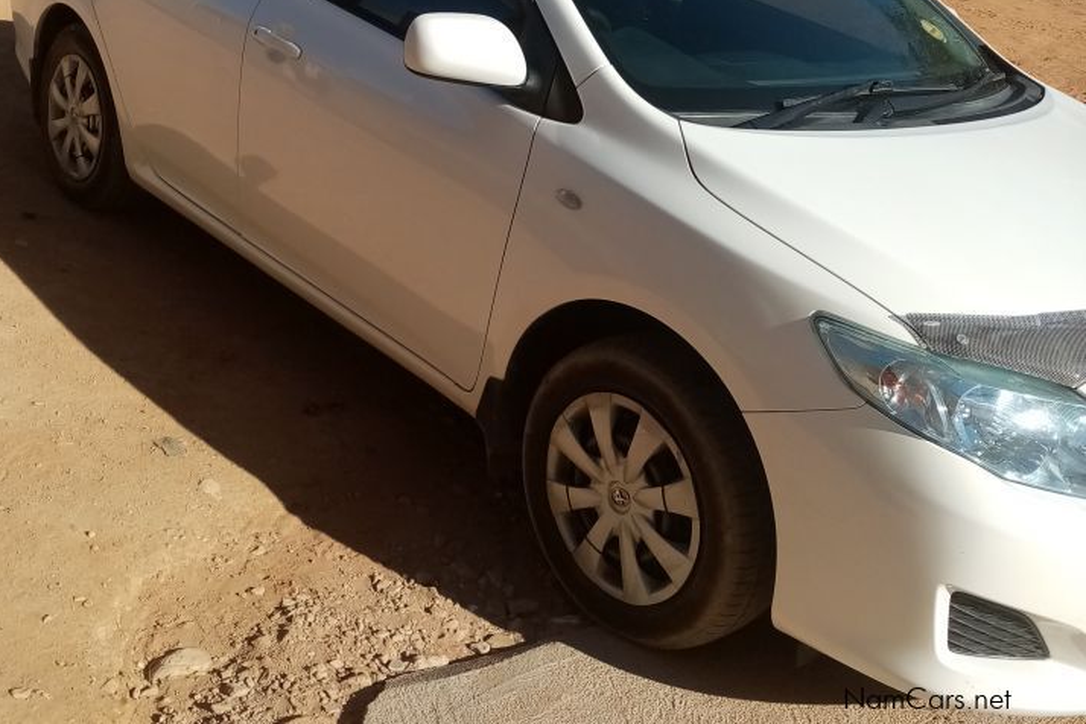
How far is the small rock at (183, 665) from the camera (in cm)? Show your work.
Opposite edges: (147, 673), (211, 658)
Actual size: about 14.7 cm
Apparent size = sqrt((211 - 147)^2 + (673 - 658)^2) = 66 px
Focal length: about 1490 px
Depth = focal length * actual size / apparent size = 1490 * 14.7 / 66 = 331.9 cm
